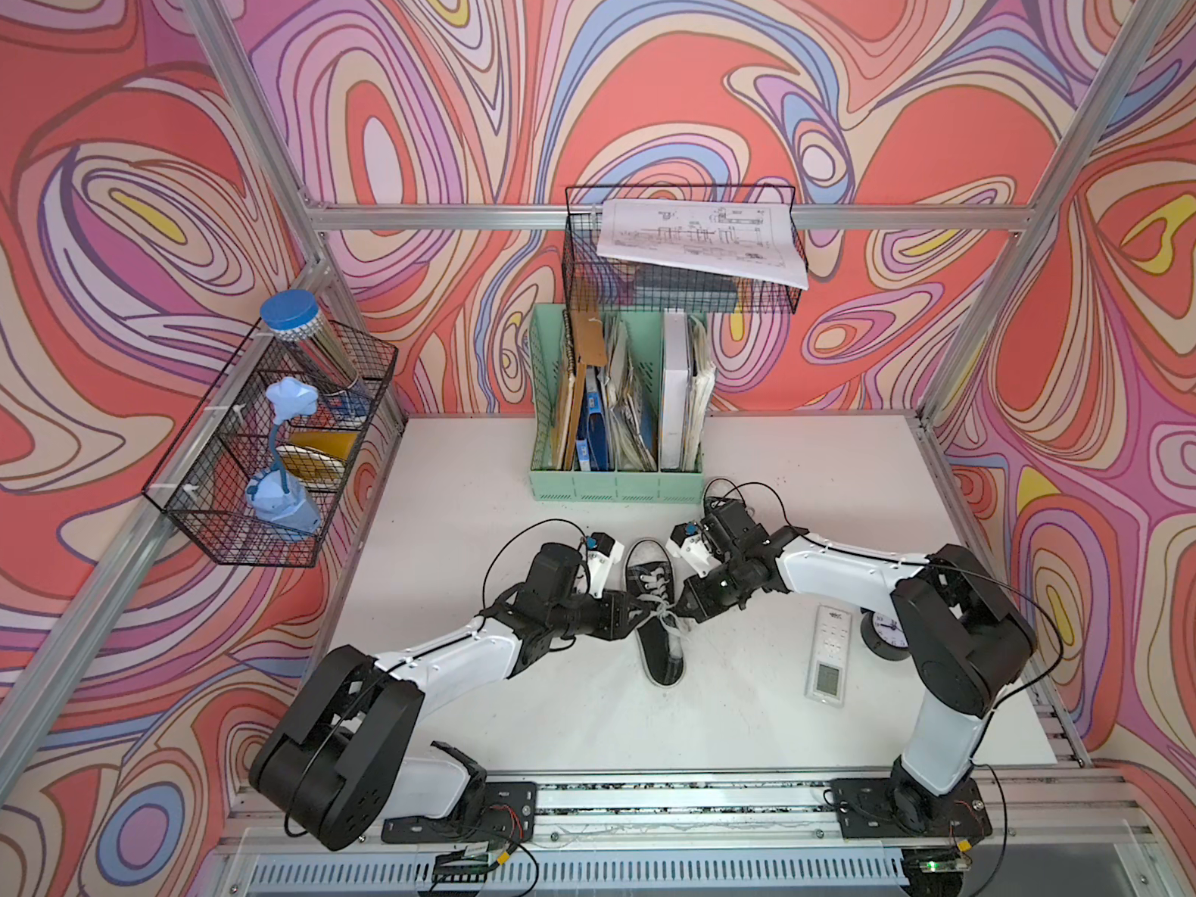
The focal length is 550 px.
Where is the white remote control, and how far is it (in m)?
(826, 667), 0.859 m
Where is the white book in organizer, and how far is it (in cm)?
(671, 458), 109.8 cm
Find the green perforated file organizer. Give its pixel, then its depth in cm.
(546, 484), 104.0 cm
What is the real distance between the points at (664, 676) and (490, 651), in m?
0.34
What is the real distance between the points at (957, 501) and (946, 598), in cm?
69.4
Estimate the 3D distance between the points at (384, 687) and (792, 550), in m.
0.45
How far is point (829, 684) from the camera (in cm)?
84.8
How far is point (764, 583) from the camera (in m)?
0.70
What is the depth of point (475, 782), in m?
0.66
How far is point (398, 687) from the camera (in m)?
0.45
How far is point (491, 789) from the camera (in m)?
0.76
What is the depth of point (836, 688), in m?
0.84
